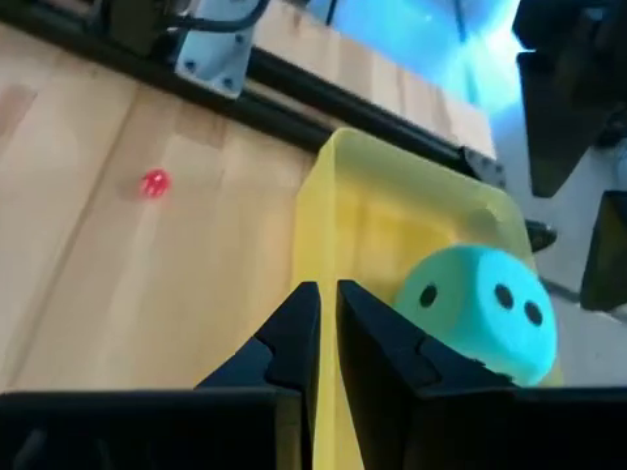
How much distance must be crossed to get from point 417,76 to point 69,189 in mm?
409

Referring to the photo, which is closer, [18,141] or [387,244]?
[18,141]

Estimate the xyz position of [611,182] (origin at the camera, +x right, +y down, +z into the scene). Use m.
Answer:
(1.919, -0.341, 2.797)

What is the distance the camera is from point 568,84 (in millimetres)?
193

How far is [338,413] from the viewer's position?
27.7 centimetres

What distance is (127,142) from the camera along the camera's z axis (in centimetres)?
28.4

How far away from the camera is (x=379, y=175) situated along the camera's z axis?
0.349 metres

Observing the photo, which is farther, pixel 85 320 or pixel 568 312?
pixel 568 312

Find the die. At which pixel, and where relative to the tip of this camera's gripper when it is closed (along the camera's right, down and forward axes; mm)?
[481,313], offset (96, 30, 154)

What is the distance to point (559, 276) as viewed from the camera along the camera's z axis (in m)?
2.042

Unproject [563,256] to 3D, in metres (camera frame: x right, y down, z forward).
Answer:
(1.226, 0.106, 2.130)

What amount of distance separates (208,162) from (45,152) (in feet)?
0.342

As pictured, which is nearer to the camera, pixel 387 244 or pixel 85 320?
pixel 85 320

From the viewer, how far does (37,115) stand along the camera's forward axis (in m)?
0.260

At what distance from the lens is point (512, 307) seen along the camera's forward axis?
10.89 inches

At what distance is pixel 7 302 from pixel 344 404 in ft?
0.677

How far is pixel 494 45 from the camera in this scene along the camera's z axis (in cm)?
284.4

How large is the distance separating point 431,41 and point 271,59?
2.376m
